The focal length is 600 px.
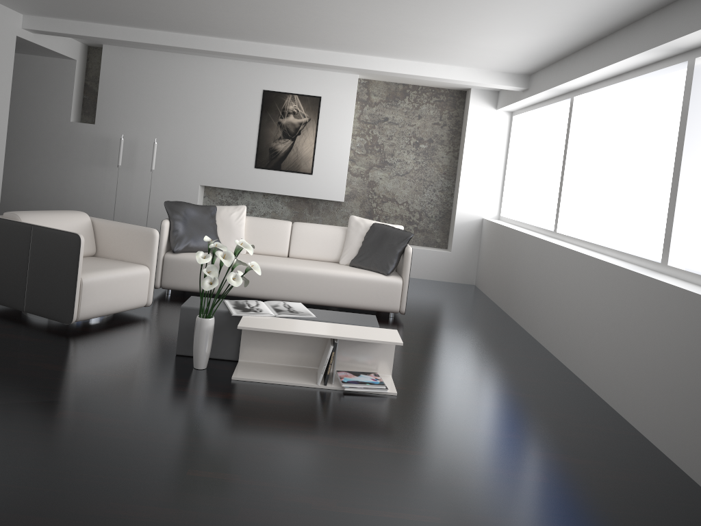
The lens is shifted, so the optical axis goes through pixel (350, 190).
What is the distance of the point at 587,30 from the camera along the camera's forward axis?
4.42 meters

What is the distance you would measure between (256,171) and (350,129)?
51.6 inches

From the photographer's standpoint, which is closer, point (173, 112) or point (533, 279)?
point (533, 279)

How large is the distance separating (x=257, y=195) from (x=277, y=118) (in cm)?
107

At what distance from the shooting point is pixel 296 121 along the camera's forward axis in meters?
7.68

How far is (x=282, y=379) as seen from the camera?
3536 mm

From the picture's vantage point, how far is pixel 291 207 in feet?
26.2

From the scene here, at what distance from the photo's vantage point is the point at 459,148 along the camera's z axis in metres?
7.99

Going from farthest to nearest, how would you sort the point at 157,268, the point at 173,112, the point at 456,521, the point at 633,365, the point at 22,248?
the point at 173,112 > the point at 157,268 > the point at 22,248 > the point at 633,365 > the point at 456,521

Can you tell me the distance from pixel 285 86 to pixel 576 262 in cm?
442

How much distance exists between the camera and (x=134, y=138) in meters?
7.67

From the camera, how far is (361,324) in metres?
3.85

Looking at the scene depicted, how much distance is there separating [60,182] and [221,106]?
227cm

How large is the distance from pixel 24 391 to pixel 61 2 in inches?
151

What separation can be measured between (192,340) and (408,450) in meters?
1.60

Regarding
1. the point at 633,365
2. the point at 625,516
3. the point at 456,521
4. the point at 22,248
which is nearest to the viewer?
the point at 456,521

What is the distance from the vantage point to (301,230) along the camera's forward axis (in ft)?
19.5

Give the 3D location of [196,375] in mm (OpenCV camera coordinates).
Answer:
(-889, 1070, 3489)

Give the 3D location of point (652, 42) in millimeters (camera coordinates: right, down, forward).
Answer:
(1903, -933, 3804)

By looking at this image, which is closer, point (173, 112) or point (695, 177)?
point (695, 177)

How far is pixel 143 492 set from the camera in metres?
2.25

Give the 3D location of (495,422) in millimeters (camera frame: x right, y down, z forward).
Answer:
(798, 1274, 3307)

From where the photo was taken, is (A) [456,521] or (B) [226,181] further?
(B) [226,181]
